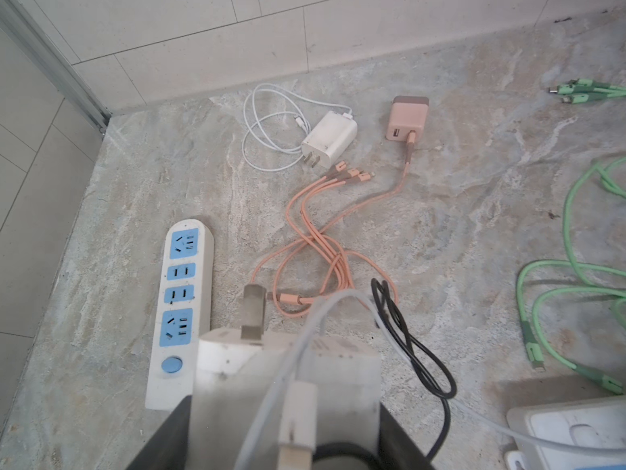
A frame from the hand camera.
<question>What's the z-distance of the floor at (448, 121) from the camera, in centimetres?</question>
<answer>The floor at (448, 121) sits about 38.1 cm away.</answer>
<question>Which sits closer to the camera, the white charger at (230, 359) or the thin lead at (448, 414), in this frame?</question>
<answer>Should be the white charger.</answer>
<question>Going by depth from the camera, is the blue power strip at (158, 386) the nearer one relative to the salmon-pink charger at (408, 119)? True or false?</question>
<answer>True.</answer>
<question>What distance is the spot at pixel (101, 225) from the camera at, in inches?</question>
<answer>Close to 14.1 in.</answer>
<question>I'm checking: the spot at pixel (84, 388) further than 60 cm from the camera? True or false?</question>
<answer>False.</answer>
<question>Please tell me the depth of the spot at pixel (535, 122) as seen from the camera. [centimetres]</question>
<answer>36.7 cm, roughly.</answer>
